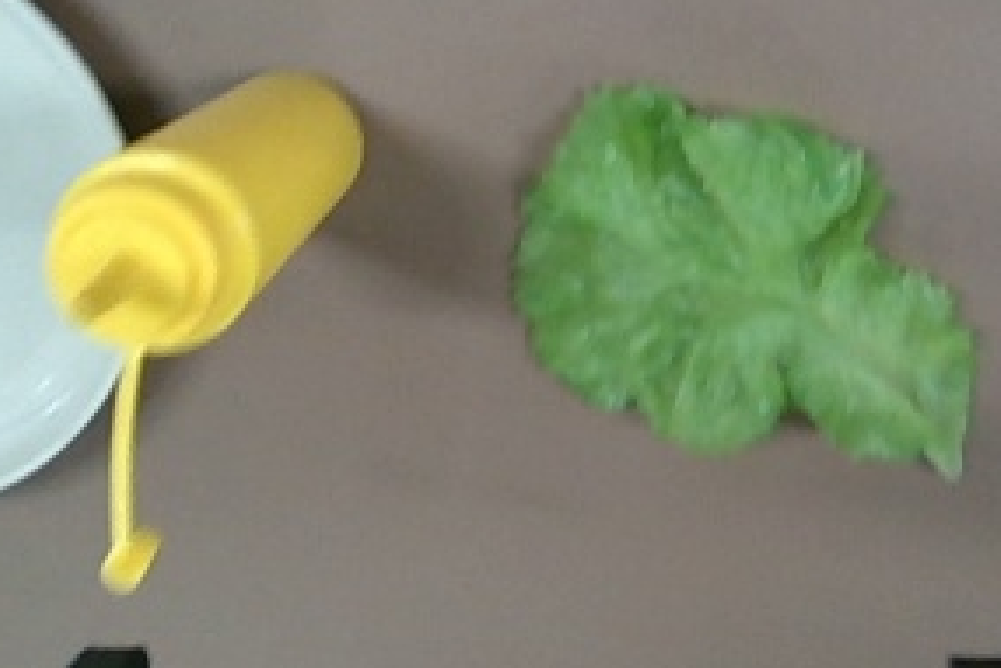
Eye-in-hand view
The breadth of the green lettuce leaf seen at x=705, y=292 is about 14.4 centimetres.
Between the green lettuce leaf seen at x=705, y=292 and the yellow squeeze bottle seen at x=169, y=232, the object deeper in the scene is the green lettuce leaf.
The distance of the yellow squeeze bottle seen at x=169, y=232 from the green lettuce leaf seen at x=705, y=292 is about 18.9 centimetres.
